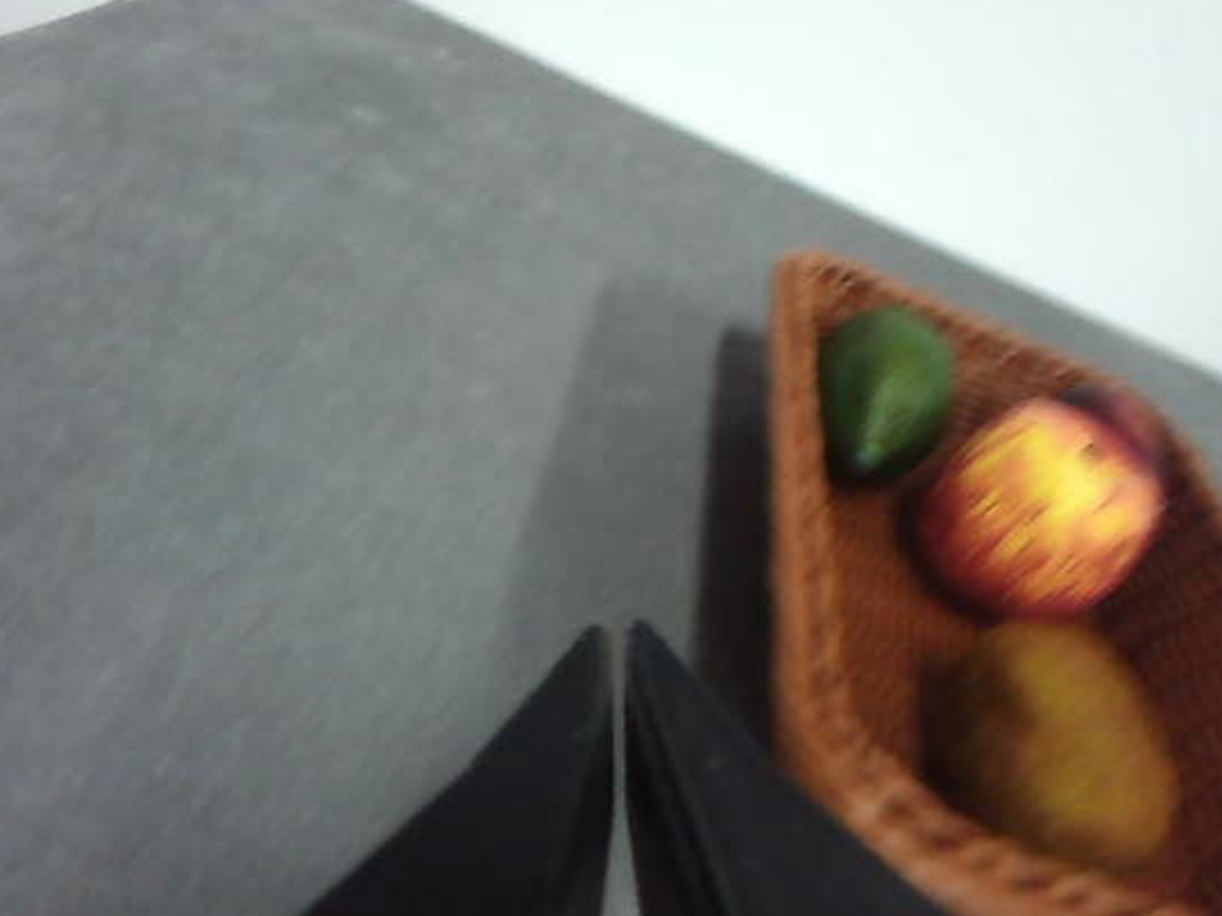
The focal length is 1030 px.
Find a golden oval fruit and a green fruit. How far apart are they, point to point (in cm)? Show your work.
Golden oval fruit: at (1057, 747), depth ~ 26.3 cm
Green fruit: at (887, 388), depth ~ 37.7 cm
Offset in the image plane ~ 9.4 cm
Depth offset = 37.7 - 26.3 = 11.4 cm
Total distance = sqrt(offset in the image plane**2 + depth offset**2) = sqrt(9.4**2 + 11.4**2) = 14.8 cm
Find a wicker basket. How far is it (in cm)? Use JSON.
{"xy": [812, 543], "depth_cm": 27.2}
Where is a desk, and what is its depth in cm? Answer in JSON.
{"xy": [218, 429], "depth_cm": 30.2}
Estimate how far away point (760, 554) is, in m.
0.360
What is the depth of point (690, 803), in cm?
8.3
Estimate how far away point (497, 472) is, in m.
0.338
